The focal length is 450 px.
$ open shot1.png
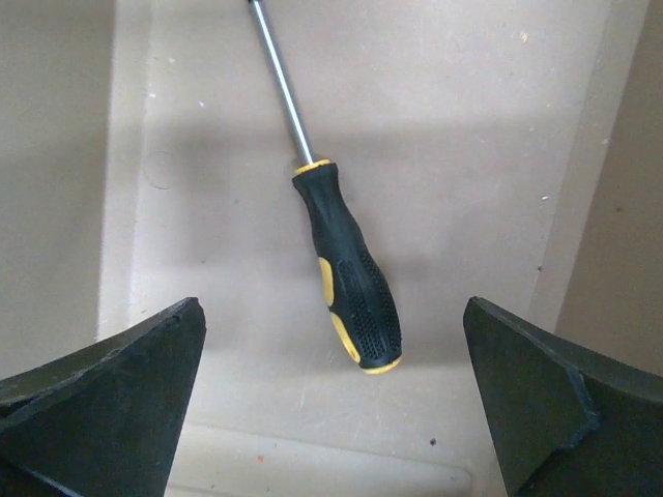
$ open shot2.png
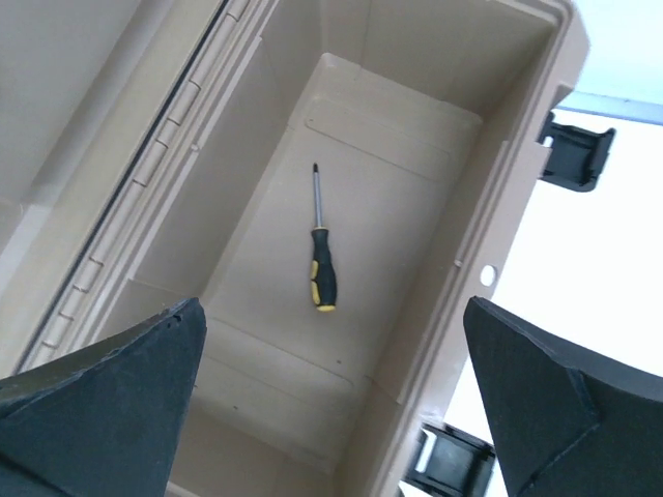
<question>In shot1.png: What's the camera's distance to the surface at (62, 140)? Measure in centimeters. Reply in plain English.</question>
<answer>The distance between the lens and the surface at (62, 140) is 14.8 centimetres.</answer>
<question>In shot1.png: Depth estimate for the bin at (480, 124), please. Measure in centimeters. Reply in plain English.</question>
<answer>The estimated depth of the bin at (480, 124) from the camera is 17.3 centimetres.</answer>
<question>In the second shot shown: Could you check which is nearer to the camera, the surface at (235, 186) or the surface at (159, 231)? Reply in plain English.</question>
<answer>Looking at the surface at (235, 186) and the surface at (159, 231), the camera sits closer to the surface at (159, 231).</answer>
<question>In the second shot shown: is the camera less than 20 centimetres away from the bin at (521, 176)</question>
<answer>No</answer>
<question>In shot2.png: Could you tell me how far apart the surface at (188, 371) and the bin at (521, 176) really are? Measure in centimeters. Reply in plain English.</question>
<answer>The estimated distance from the bin at (521, 176) to the surface at (188, 371) is 26.1 centimetres.</answer>
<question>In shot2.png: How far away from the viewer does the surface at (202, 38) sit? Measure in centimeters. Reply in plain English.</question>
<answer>The z-distance from the camera to the surface at (202, 38) is 31.2 centimetres.</answer>
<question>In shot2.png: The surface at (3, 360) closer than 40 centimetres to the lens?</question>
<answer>Yes</answer>
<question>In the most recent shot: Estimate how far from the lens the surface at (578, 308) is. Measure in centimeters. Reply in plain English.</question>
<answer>From where the picture was taken, the surface at (578, 308) is about 45.9 centimetres away.</answer>
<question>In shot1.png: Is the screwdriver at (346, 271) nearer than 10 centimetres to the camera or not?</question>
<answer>No</answer>
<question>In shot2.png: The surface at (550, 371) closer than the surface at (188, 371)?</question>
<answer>Yes</answer>
